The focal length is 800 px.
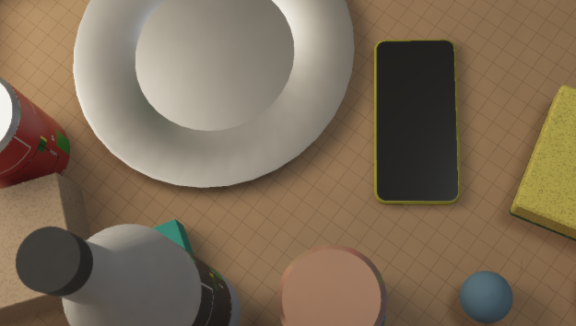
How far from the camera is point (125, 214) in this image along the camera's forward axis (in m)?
0.681

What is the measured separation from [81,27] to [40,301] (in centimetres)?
24.5

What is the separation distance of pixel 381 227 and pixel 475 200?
8.0 cm

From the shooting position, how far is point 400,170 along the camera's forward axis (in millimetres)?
657

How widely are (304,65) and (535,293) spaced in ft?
0.875

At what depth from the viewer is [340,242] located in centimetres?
65.5

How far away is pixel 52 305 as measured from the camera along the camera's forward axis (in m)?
0.652

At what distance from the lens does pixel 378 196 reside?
65.3cm

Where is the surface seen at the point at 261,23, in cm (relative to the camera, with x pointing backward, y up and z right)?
(-70.9, 12.3, -2.4)

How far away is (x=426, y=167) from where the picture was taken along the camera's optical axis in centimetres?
65.5

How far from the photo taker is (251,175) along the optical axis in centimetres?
66.3

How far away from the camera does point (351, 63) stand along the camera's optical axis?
679 mm

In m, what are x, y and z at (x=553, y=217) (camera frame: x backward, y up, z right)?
(-0.605, -0.042, 0.201)
